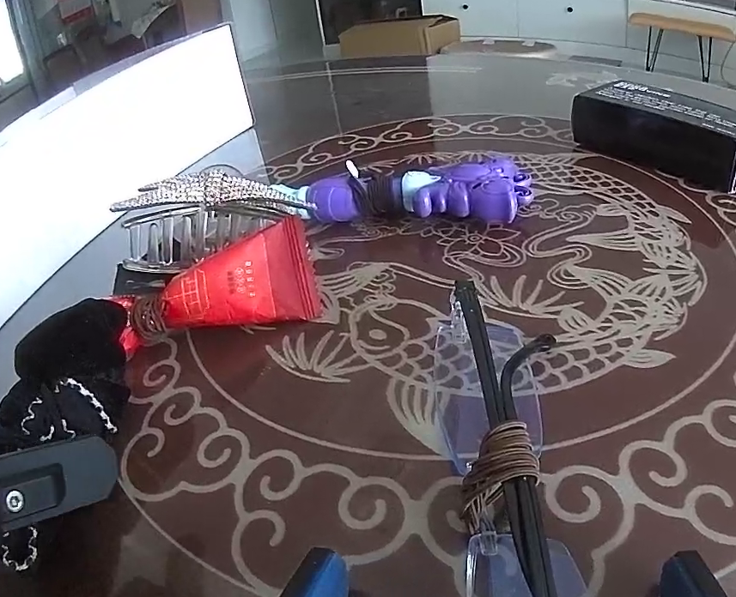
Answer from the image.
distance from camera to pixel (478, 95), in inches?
about 15.8 inches
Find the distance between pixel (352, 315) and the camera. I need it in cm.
about 20.2 centimetres
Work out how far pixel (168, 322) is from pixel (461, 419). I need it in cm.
about 12.6 centimetres
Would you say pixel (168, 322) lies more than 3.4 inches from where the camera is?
yes
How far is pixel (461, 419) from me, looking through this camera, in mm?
about 151 millimetres
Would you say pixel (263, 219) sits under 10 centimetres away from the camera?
no
